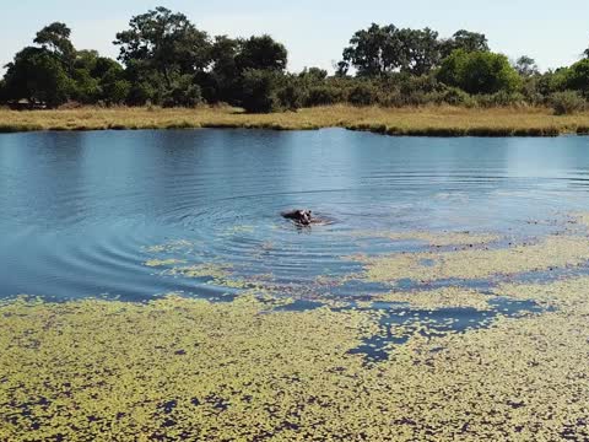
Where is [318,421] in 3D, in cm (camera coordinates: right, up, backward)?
(22, -185, -703)

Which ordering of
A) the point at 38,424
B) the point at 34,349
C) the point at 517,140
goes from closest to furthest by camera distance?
1. the point at 38,424
2. the point at 34,349
3. the point at 517,140

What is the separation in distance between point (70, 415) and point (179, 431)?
1128 millimetres

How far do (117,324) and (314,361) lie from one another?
2.89 metres

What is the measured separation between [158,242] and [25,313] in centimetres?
482

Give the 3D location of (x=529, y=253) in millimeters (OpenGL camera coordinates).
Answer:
(4205, -582, -13654)

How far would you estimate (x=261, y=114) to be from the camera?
59.4 metres

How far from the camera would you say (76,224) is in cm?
1716

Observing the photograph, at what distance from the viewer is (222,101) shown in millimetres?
69604

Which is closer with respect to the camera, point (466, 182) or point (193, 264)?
point (193, 264)

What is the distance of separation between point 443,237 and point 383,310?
17.5ft

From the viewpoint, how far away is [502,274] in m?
12.2

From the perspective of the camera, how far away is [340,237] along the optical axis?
15472 millimetres

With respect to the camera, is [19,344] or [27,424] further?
[19,344]

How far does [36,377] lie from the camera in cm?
813

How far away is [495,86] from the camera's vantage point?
77.1 metres

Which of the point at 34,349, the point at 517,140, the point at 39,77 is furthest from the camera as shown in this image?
the point at 39,77

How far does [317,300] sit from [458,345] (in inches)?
102

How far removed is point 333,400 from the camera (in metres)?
7.45

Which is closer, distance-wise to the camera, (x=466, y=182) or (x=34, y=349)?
(x=34, y=349)

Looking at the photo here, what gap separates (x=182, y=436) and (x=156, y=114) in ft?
177

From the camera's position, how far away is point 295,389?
774 cm

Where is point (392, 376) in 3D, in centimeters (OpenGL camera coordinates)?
(102, -163, -801)
